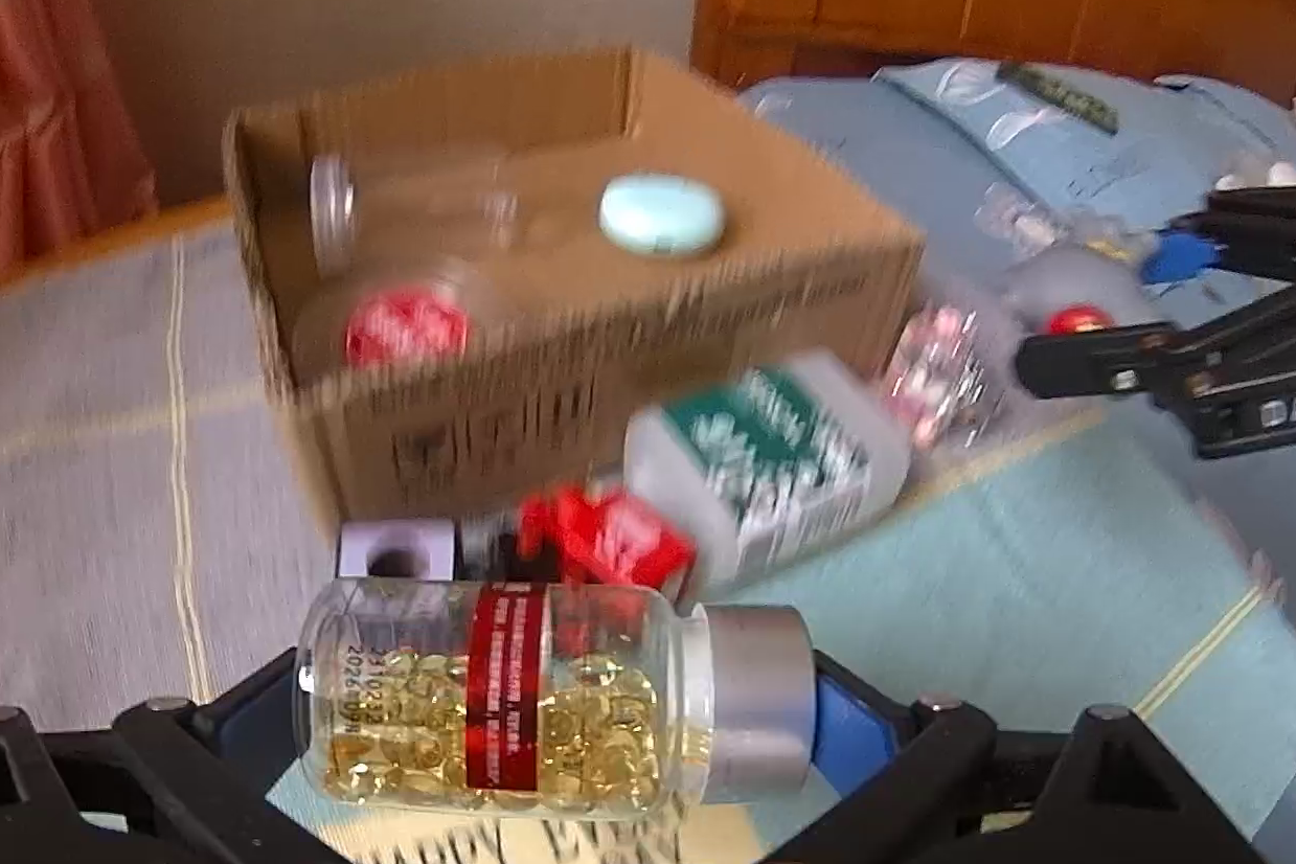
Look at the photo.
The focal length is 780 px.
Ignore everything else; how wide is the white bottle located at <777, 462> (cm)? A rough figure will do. approximately 7 cm
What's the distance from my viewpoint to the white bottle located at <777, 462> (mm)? approximately 250 mm
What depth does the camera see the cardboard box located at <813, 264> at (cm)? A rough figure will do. approximately 26 cm
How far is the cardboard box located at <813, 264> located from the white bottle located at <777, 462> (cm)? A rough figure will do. approximately 7 cm
